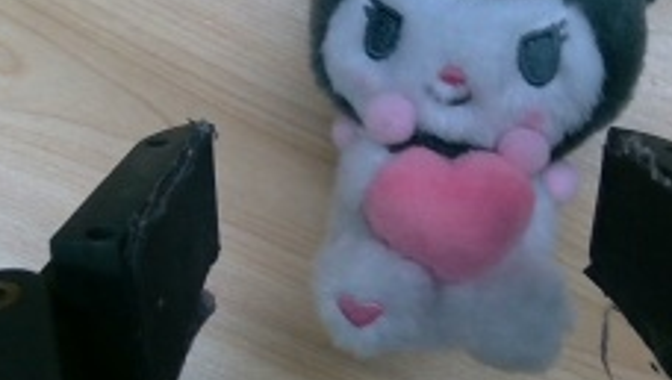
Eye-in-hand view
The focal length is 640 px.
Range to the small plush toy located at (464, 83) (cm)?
~12.0 cm
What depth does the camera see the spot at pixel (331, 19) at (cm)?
~12.8 cm
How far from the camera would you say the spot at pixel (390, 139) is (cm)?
~12.2 cm
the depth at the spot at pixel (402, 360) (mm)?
~167 mm
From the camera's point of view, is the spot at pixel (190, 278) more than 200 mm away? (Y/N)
N
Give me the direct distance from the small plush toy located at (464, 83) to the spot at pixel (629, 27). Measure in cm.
~3.5 cm
